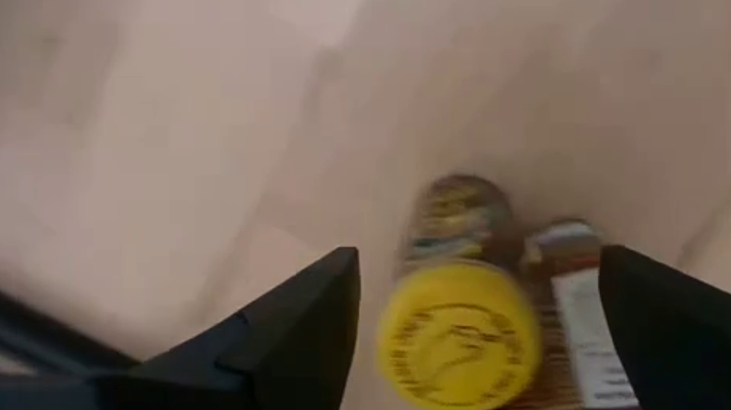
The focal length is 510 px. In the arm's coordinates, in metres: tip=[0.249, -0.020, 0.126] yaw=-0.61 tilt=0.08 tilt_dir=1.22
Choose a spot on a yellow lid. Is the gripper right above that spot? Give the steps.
Yellow lid: pixel (459, 353)
Spot straight below the gripper: (455, 150)
Gap right in the picture ≈ -0.001 m
Gap up in the picture ≈ -0.036 m
Picture right, in the arm's axes = (cos(yaw), sin(yaw)) = (cos(-0.61), sin(-0.61)) = (0.820, -0.573)
Picture up, in the arm's axes = (-sin(yaw), cos(yaw)) = (0.573, 0.820)
Move = gap right * picture right + gap up * picture up = -0.001 * (0.820, -0.573) + (-0.036) * (0.573, 0.820) = (-0.021, -0.029) m
Target = tip + move = (0.249, -0.020) + (-0.021, -0.029) = (0.228, -0.049) m
Length of the move = sqrt((-0.021)^2 + (-0.029)^2) = 0.036 m
Lined up (within 0.02 m)? 0.036 >= 0.02, so no
